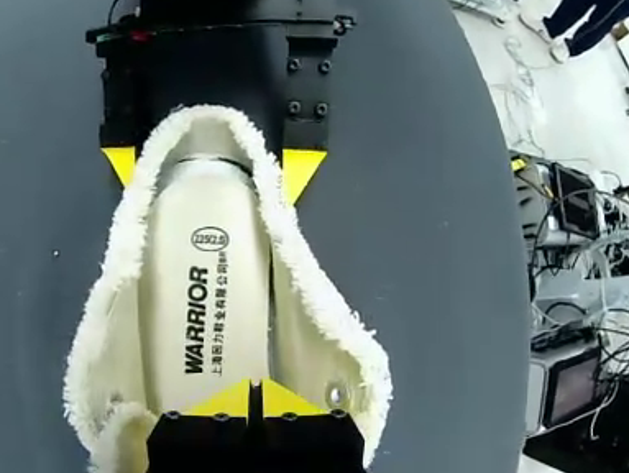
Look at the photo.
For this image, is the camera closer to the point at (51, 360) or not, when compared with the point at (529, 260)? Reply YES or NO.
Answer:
YES
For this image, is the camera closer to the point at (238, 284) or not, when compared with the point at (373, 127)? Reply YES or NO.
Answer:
YES
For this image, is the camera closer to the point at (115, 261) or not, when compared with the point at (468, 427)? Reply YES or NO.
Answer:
YES
